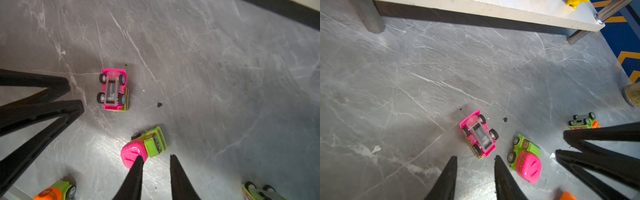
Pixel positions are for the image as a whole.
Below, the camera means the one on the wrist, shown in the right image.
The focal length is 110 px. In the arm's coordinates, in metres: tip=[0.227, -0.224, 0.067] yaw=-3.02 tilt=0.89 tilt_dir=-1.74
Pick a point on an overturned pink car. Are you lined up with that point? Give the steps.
Overturned pink car: pixel (478, 134)
Where the gripper would land if lowered straight down: (460, 156)
Offset right in the picture ≈ 0.013 m
Offset up in the picture ≈ 0.023 m
Picture right, in the arm's axes = (cos(yaw), sin(yaw)) = (cos(-3.02), sin(-3.02)) = (-0.993, -0.121)
Picture up, in the arm's axes = (-sin(yaw), cos(yaw)) = (0.121, -0.993)
Move = offset right × picture right + offset up × picture up = 0.013 × (-0.993, -0.121) + 0.023 × (0.121, -0.993) = (-0.010, -0.024) m
Target = tip + move = (0.227, -0.224) + (-0.010, -0.024) = (0.217, -0.248) m
Distance to move = √((-0.010)² + (-0.024)²) = 0.026 m
Lined up (within 0.02 m)? 0.026 ≥ 0.02, so no
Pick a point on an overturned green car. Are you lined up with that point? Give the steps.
Overturned green car: pixel (583, 121)
Where the gripper would land if lowered straight down: (460, 156)
Offset right in the picture ≈ 0.222 m
Offset up in the picture ≈ 0.048 m
Picture right, in the arm's axes = (cos(yaw), sin(yaw)) = (cos(-3.02), sin(-3.02)) = (-0.993, -0.121)
Picture up, in the arm's axes = (-sin(yaw), cos(yaw)) = (0.121, -0.993)
Move = offset right × picture right + offset up × picture up = 0.222 × (-0.993, -0.121) + 0.048 × (0.121, -0.993) = (-0.215, -0.075) m
Target = tip + move = (0.227, -0.224) + (-0.215, -0.075) = (0.012, -0.299) m
Distance to move = √((-0.215)² + (-0.075)²) = 0.228 m
Lined up (within 0.02 m)? 0.228 ≥ 0.02, so no
